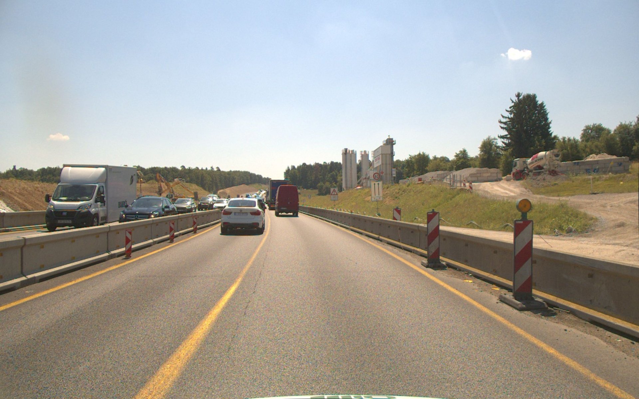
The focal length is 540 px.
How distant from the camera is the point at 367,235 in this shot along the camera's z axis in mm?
22183

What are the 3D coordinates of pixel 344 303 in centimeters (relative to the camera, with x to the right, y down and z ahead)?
(30, 151, 790)

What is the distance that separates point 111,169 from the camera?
85.7ft

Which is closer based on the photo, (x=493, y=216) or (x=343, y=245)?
(x=343, y=245)

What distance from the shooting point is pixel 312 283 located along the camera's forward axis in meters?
9.81

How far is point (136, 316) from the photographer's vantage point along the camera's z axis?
706cm

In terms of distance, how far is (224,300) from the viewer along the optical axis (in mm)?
8087

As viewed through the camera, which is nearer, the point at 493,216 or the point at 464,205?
the point at 493,216

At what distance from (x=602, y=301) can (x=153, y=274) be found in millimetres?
7994

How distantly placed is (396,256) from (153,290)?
7.27 m

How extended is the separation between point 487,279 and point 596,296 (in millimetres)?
3415

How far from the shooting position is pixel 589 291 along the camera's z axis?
7.06 m

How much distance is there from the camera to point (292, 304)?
774 centimetres

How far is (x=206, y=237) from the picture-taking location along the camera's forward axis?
20.8 metres

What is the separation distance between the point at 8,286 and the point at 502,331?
7374 millimetres

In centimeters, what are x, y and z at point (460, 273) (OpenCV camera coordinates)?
(280, 151, 1103)

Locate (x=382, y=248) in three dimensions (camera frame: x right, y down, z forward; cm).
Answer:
(177, 153, 1645)

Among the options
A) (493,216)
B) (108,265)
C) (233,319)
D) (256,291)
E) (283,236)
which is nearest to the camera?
(233,319)

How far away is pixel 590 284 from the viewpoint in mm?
7064

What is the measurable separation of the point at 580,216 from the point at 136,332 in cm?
2707

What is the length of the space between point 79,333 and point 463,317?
183 inches

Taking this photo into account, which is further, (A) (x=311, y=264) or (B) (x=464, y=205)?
(B) (x=464, y=205)

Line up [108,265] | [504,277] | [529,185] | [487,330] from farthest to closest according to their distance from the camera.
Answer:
[529,185] → [108,265] → [504,277] → [487,330]
